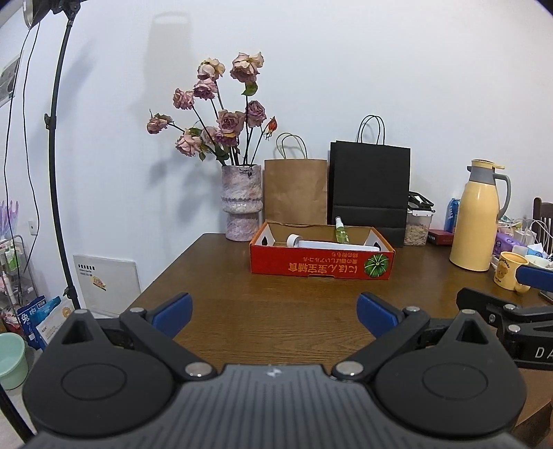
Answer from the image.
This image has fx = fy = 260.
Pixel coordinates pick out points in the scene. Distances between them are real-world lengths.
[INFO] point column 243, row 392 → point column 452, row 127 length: 1.099 metres
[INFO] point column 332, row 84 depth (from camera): 0.775 metres
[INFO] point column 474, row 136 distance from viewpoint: 0.769 metres
